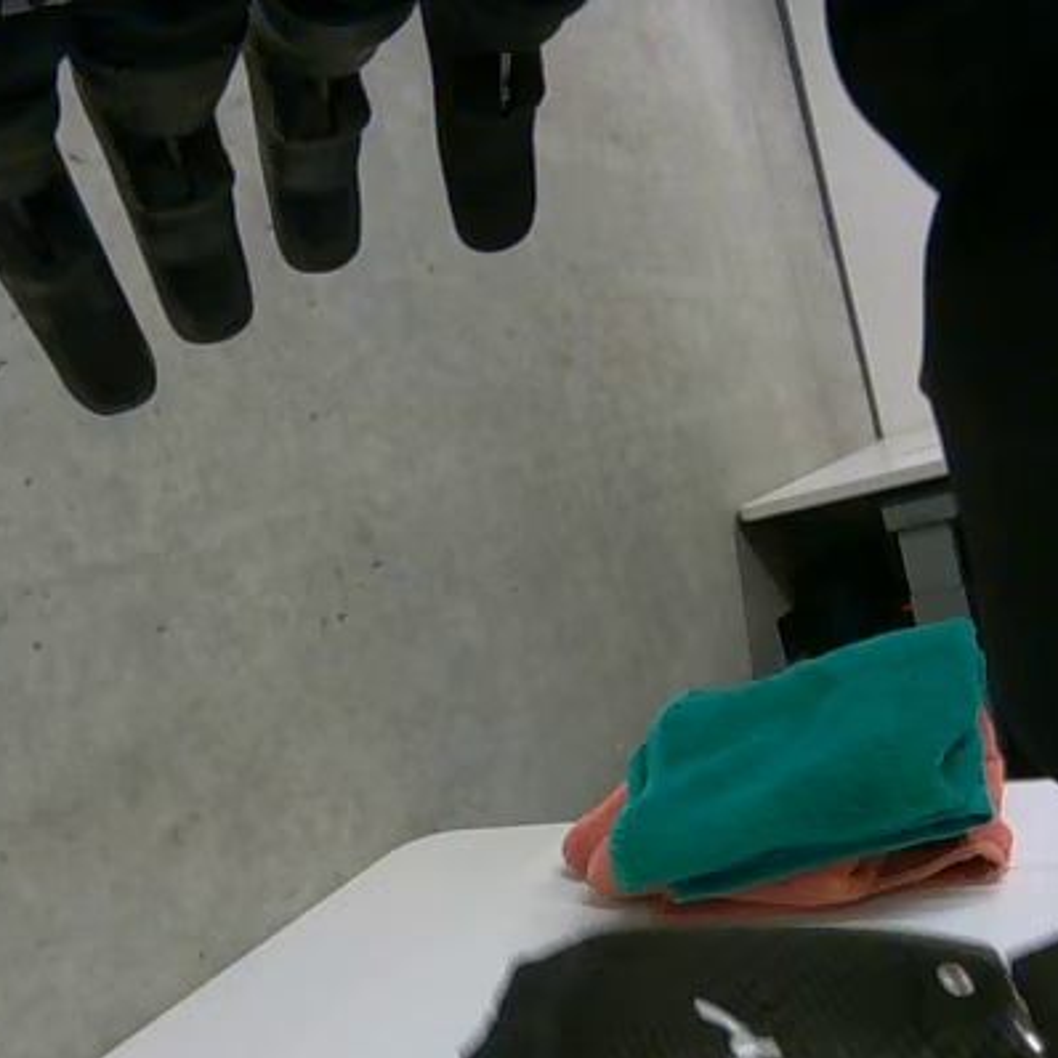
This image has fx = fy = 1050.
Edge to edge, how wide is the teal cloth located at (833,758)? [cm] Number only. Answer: 11.1
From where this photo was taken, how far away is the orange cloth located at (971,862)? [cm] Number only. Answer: 56.6
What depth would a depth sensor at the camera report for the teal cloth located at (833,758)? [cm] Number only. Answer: 53.2
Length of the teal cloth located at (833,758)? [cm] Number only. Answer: 19.2
